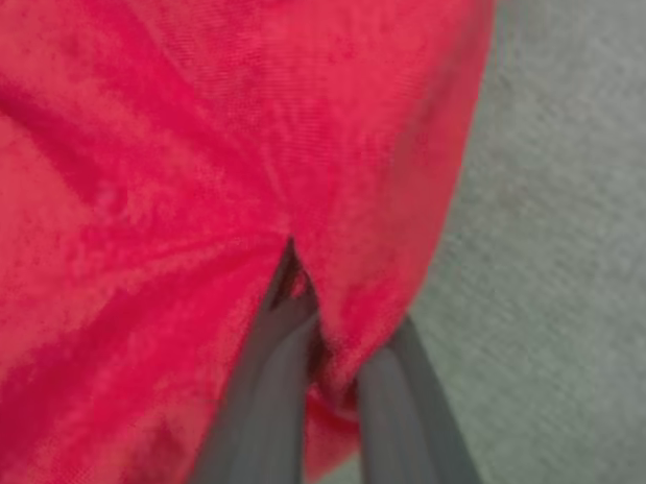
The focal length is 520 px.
> What is the distance between the camera and the point at (557, 162)? Reply in plain English.
That's 0.131 m.
> Judging from the image, how far is the point at (633, 184) from the point at (176, 161)? Reply in plain English.
Somewhere around 0.116 m.
> What's the camera's distance to the point at (627, 315)? Reply in plain English.
That's 0.128 m.
> Say the depth of the point at (536, 342). Reply in plain English.
It's about 0.127 m away.
> In three-dimensional space, how far apart are the point at (492, 86) and the point at (557, 162)? Reply in plain English.
approx 0.026 m
> the camera and the point at (633, 184) less than 0.08 m apart? Return a boolean.
false
> Report the depth value at the point at (176, 161). Reply in plain English.
It's roughly 0.113 m from the lens.
> Estimate depth: the point at (614, 425). Reply in plain English.
0.126 m or so.
